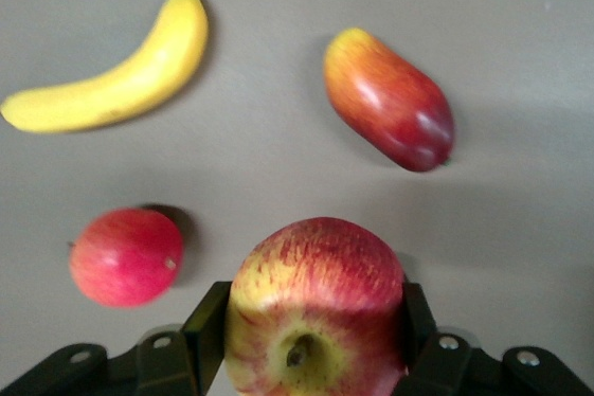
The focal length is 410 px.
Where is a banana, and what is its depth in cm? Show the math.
Position in the image: (135, 86)
Edges: (46, 133), (201, 3)
Size in the image = √((201 − 46)² + (133 − 3)²) = 202 px
Real size ≈ 16.0 cm
Depth = focal length × real size ÷ size in the image = 410 × 16.0 ÷ 202 = 32.5 cm
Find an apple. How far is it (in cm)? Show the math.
Position in the image: (313, 310)
Edges: (227, 312), (400, 312)
Size in the image = 400 − 227 = 173 px
Real size ≈ 5.8 cm
Depth = focal length × real size ÷ size in the image = 410 × 5.8 ÷ 173 = 13.7 cm
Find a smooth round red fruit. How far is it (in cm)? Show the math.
Position in the image: (128, 254)
Edges: (126, 209), (126, 306)
Size in the image = 306 − 209 = 97 px
Real size ≈ 7.3 cm
Depth = focal length × real size ÷ size in the image = 410 × 7.3 ÷ 97 = 30.9 cm
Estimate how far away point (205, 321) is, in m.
0.128
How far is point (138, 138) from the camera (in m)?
0.350
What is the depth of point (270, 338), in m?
0.128
